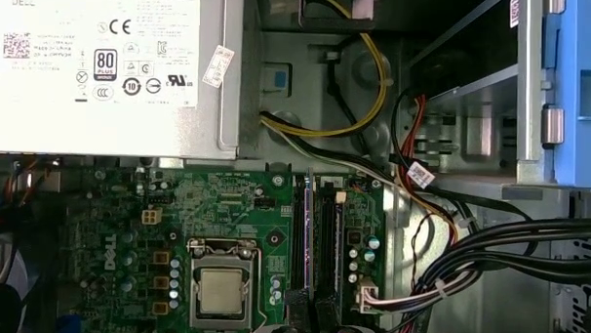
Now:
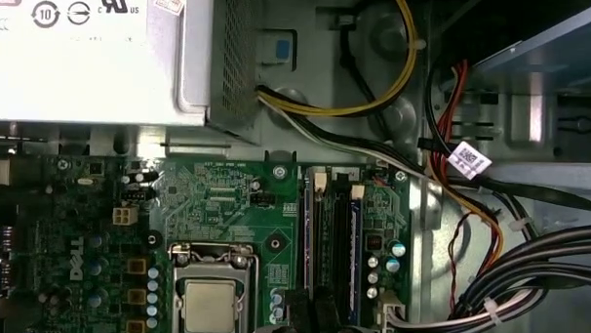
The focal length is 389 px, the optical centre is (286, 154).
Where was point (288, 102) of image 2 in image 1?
[285, 125]
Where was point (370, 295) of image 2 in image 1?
[351, 280]
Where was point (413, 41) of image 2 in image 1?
[384, 79]
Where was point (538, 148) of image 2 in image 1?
[488, 161]
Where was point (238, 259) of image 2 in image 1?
[244, 251]
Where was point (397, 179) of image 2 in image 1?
[373, 186]
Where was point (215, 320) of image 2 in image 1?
[225, 302]
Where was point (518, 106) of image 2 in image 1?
[472, 127]
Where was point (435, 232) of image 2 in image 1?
[405, 229]
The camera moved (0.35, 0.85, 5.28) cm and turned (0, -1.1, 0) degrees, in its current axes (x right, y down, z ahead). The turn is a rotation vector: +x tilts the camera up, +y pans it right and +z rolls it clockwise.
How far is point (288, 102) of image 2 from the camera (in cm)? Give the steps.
Same point in image 1: (285, 125)
Lens distortion: small
Corrected for the turn = (285, 125) rotated by (0, 1.1, 0) degrees = (292, 125)
Parallax in y = 125 - 102 = 23 px
Pixels from centre = 125 - 154 = -29 px
Depth = (focal length * move down - pixels from centre * move ahead) / parallax = (389 * 0.85 - (-29) * 5.28) / 23 = (330.65 - (-153.12)) / 23 = 483.77 / 23 = 21.0 cm
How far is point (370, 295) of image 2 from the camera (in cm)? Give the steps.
Same point in image 1: (351, 280)
Lens distortion: small
Corrected for the turn = (351, 280) rotated by (0, 1.1, 0) degrees = (359, 280)
Parallax in y = 280 - 295 = -15 px
Pixels from centre = 280 - 154 = 126 px
Depth = (focal length * move down - pixels from centre * move ahead) / parallax = (389 * 0.85 - 126 * 5.28) / (-15) = (330.65 - 665.28) / (-15) = -334.63 / (-15) = 22.3 cm
